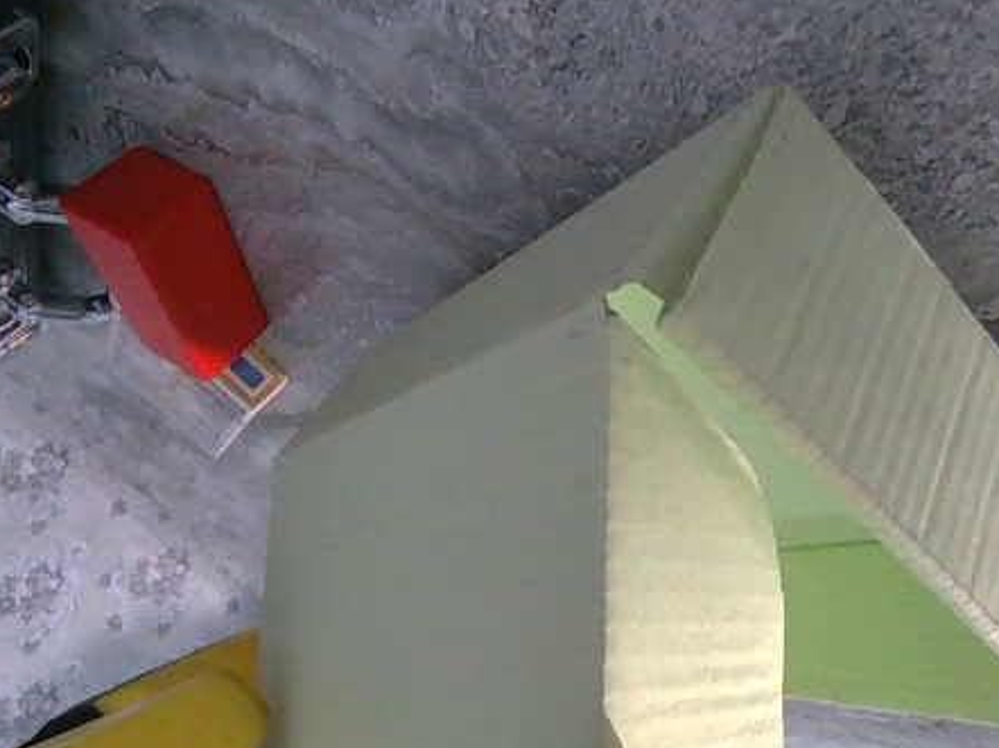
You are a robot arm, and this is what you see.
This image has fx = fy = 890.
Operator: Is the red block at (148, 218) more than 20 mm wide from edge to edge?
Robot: yes
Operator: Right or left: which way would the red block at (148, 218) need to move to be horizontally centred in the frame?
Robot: right
